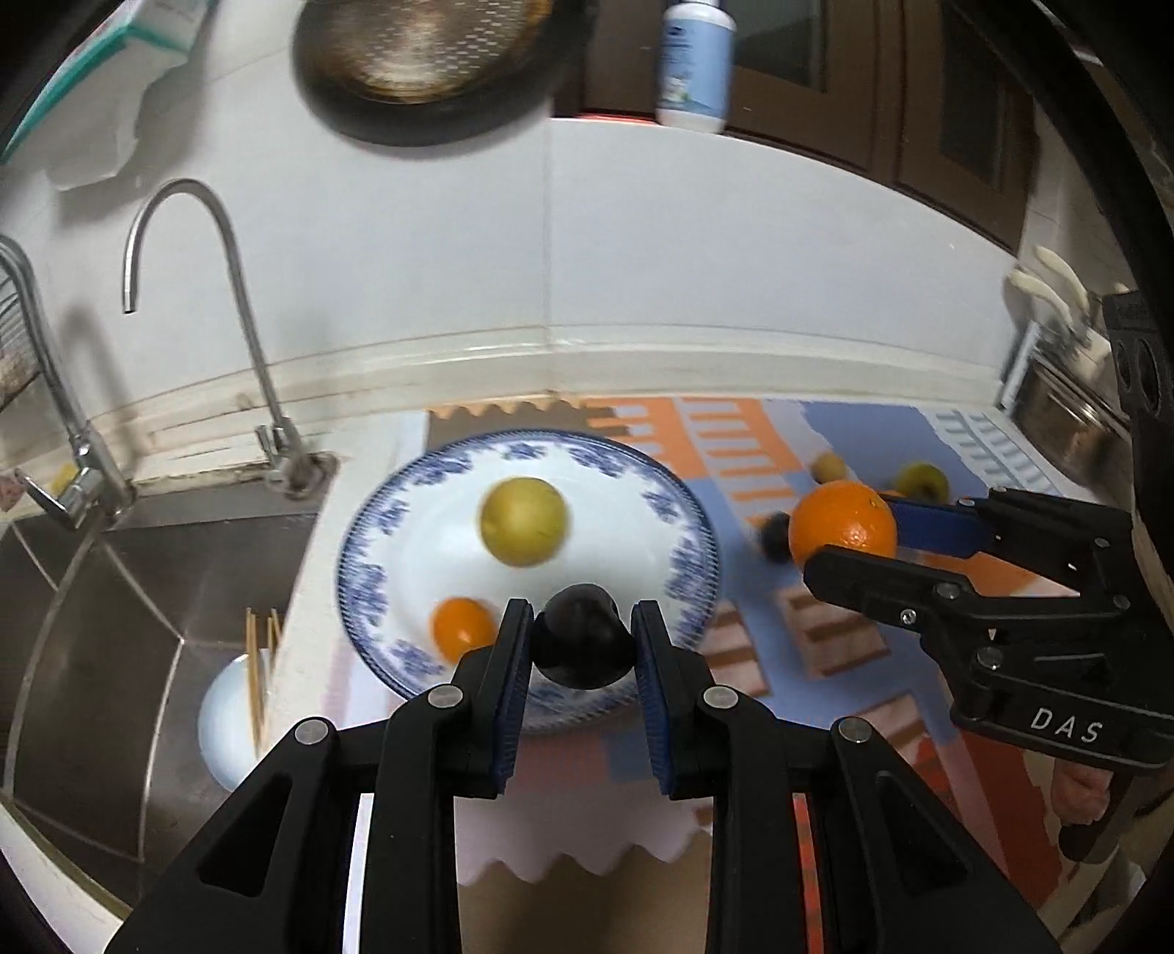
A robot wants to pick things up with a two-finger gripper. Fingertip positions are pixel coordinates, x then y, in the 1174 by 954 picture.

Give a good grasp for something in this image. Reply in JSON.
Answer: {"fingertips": [[450, 538], [602, 532]]}

